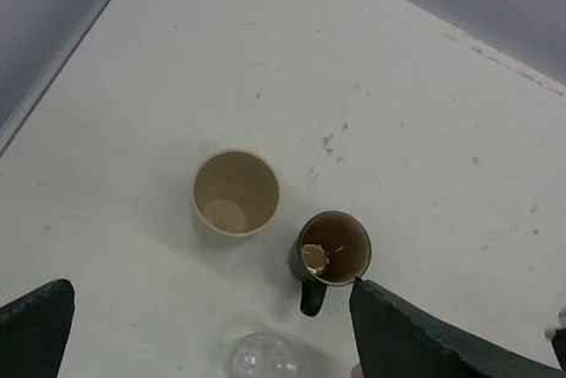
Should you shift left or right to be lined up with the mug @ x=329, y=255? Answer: Right
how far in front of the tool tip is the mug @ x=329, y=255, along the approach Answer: 0.24m
